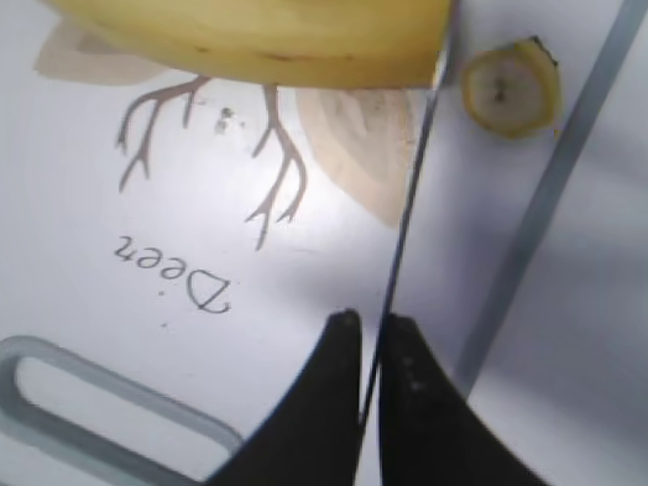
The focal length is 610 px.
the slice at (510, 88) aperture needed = 3.4 cm
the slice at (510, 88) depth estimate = 21.1 cm
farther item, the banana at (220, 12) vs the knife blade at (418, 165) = The knife blade
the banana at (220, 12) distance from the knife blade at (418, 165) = 8.5 cm
